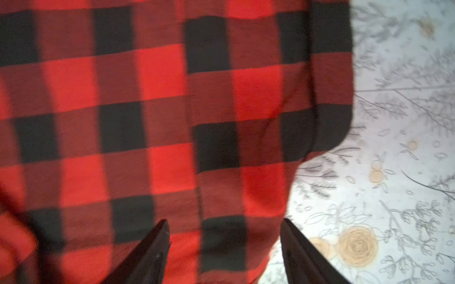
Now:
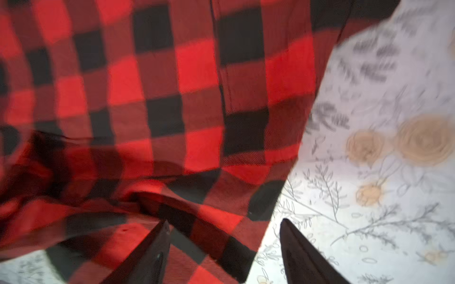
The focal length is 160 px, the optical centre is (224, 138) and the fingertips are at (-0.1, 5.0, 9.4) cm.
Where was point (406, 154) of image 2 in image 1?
[345, 257]
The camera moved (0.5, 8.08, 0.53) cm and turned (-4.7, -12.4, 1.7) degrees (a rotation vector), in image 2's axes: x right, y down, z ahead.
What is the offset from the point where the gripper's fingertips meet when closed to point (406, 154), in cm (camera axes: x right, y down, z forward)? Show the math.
Same point in image 1: (345, 257)
Lens distortion: small
Corrected for the turn = (345, 257) rotated by (4.7, 12.4, -1.7) degrees = (405, 256)
Disparity in y = 256 - 154 = 102 px
Pixels from centre = 256 - 138 = 118 px
Depth = (focal length · move down - pixels from centre · move ahead) / disparity = (160 · 8.08 - 118 · 0.53) / 102 = (1292.8 - 62.54) / 102 = 1230.26 / 102 = 12.1 cm
Right of the camera = (x - centre x) · depth / focal length = (406 - 224) · 12.1 / 160 = 13.8 cm
Down from the camera = (y - centre y) · depth / focal length = (154 - 138) · 12.1 / 160 = 1.2 cm
Offset = (right, down, depth) - fingertips = (13.8, 1.2, 12.1) - (-0.1, 5.0, 9.4) = (13.9, -3.8, 2.7) cm
Would the fingertips close on that exact spot? no
